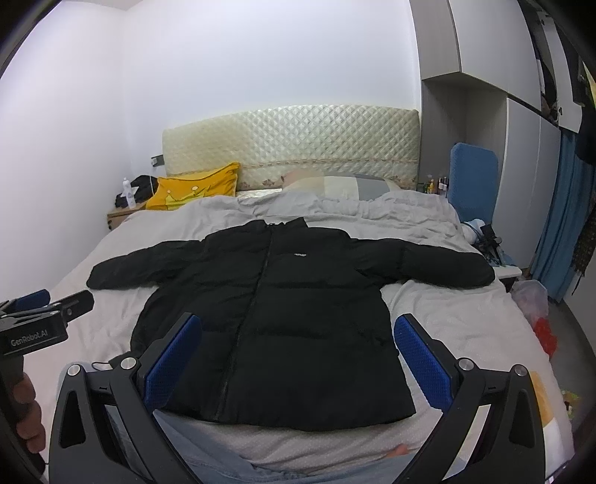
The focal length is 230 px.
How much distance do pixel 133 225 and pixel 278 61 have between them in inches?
52.77

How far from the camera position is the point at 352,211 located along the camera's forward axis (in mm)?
935

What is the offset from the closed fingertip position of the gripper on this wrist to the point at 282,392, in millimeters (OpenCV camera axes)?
(-21, 172, 151)

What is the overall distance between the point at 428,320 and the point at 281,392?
36.3cm

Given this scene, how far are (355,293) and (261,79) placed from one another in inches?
56.11

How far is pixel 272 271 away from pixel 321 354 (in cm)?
29.7

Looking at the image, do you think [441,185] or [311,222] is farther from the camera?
[441,185]

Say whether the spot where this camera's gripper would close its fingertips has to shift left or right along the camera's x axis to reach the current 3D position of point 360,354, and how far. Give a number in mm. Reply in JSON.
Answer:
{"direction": "right", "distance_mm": 110}

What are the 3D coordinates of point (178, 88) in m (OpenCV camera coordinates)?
(-0.867, -1.177, 1.206)

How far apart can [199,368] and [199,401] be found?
0.210ft

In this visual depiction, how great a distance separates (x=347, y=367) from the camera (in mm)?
324

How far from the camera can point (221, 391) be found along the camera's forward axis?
0.913 ft

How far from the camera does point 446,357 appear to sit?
0.225 feet

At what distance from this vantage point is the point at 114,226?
1321mm

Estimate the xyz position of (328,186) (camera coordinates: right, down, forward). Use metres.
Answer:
(0.164, -0.316, 1.130)

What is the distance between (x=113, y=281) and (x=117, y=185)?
52.29 inches

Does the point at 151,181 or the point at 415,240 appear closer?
the point at 415,240

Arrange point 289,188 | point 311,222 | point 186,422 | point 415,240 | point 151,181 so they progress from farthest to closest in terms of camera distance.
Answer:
point 151,181, point 289,188, point 311,222, point 415,240, point 186,422

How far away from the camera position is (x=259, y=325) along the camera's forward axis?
40.9cm

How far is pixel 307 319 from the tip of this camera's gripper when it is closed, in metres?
0.319

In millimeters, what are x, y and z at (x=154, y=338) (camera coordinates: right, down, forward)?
(-303, 194, 391)

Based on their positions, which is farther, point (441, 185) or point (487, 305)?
point (441, 185)

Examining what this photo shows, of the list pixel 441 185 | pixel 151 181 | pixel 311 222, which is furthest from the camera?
pixel 151 181

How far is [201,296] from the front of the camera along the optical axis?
50.3 cm

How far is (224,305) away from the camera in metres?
0.467

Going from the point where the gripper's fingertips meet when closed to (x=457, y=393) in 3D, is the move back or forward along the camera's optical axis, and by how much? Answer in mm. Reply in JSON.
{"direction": "back", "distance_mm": 79}

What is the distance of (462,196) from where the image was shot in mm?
940
